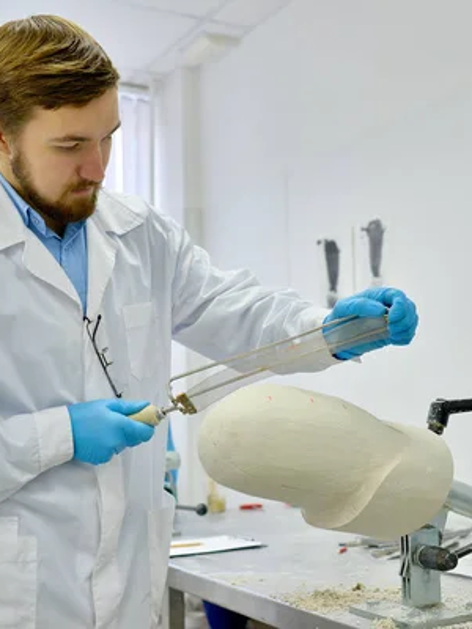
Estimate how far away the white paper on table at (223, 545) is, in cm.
198.9
